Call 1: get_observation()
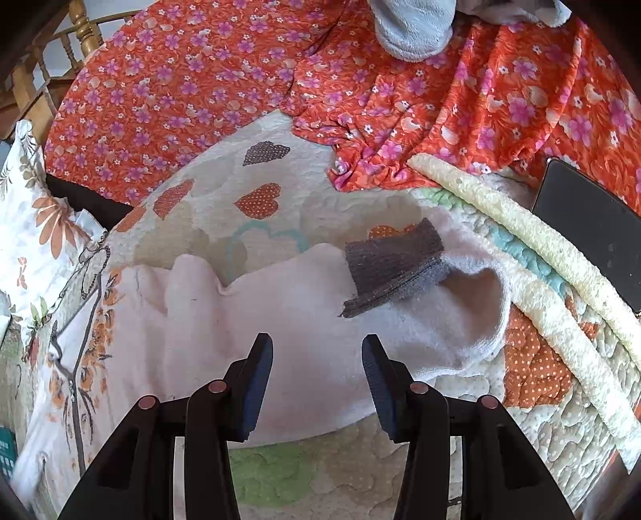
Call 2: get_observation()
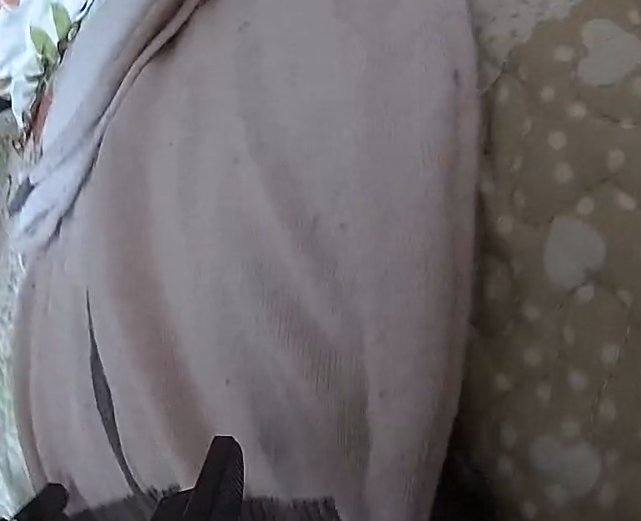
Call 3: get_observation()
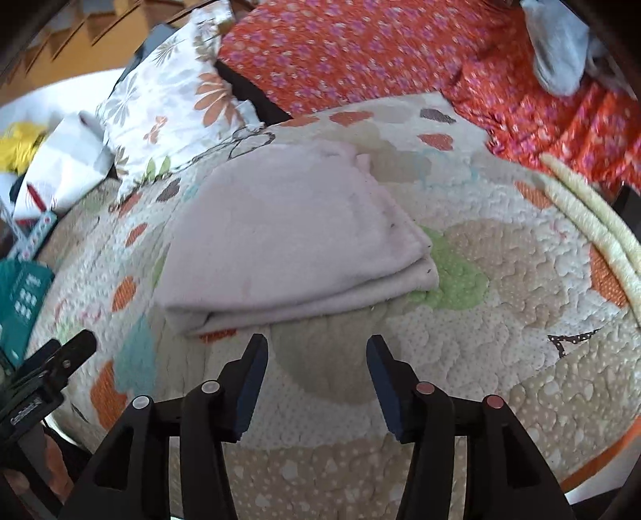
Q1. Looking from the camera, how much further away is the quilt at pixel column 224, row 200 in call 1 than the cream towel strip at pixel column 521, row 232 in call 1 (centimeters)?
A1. 14.8

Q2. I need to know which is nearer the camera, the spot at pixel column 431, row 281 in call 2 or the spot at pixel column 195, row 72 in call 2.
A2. spot at pixel column 431, row 281 in call 2

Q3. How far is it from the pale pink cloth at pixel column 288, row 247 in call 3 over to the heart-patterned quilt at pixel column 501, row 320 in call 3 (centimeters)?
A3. 16.3

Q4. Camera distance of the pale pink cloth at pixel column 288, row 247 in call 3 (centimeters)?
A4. 17.5

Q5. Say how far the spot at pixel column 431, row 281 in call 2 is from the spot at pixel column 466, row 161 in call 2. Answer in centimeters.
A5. 2.3

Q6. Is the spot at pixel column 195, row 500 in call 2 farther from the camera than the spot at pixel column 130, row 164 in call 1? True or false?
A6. false

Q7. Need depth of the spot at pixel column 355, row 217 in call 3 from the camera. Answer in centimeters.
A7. 17.7

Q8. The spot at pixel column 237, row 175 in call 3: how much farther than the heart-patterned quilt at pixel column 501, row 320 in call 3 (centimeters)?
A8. 11.1

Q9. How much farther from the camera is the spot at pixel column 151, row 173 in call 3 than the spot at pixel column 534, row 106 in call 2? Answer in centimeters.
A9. 37.8

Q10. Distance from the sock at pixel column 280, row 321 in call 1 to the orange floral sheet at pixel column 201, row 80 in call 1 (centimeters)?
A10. 46.4

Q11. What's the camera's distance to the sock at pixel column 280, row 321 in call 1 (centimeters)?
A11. 18.5

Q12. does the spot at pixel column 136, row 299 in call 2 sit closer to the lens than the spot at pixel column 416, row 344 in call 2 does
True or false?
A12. false

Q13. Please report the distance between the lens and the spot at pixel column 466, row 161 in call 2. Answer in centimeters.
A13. 9.2

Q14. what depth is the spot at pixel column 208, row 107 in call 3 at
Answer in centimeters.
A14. 40.3

